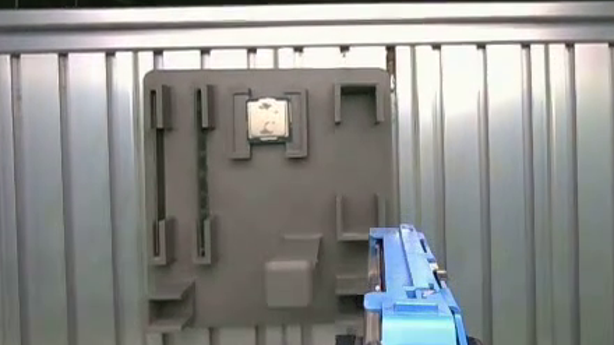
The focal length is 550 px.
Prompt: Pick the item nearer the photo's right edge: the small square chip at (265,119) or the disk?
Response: the disk

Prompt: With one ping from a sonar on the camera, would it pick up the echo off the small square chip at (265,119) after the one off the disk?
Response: yes

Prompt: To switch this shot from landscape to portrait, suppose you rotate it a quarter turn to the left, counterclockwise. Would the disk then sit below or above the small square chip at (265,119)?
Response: above

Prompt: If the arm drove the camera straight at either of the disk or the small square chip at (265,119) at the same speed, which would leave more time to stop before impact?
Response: the small square chip

